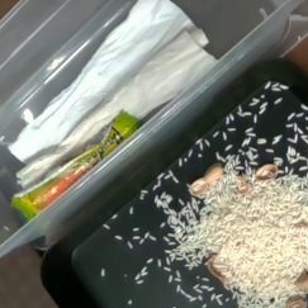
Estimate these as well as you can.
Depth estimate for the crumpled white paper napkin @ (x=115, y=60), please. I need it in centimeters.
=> 35.6 cm
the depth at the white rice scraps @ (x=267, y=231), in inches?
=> 13.2 in
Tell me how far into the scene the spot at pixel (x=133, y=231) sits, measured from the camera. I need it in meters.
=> 0.366 m
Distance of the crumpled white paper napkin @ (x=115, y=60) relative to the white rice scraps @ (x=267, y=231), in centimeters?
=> 19.1 cm
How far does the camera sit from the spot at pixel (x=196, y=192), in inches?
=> 13.8 in
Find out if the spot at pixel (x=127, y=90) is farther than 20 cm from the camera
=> yes
